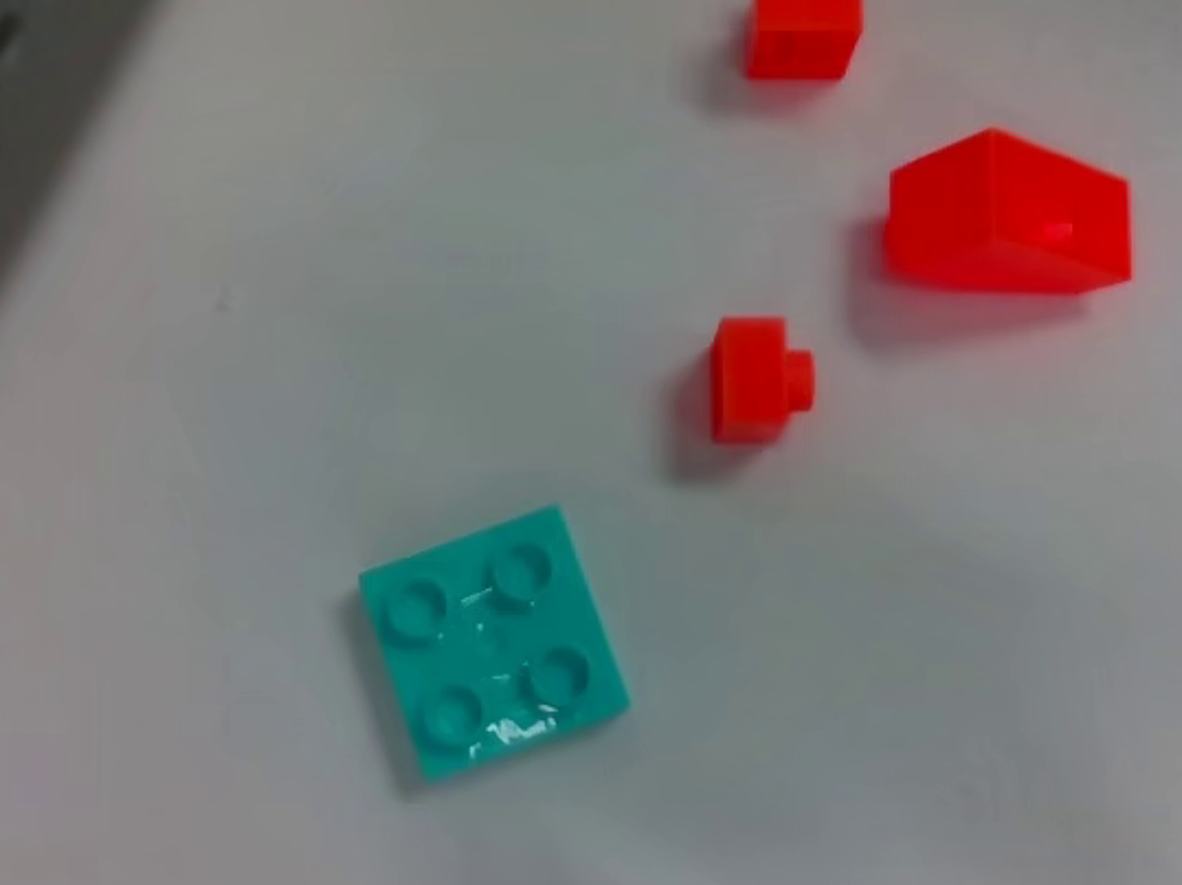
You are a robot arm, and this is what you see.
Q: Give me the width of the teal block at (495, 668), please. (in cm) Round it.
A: 3
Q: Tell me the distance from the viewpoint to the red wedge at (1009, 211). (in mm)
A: 185
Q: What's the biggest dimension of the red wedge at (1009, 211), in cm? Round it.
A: 3
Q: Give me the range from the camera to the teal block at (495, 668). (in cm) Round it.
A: 19
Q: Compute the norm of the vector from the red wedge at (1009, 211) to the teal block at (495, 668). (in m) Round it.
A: 0.10
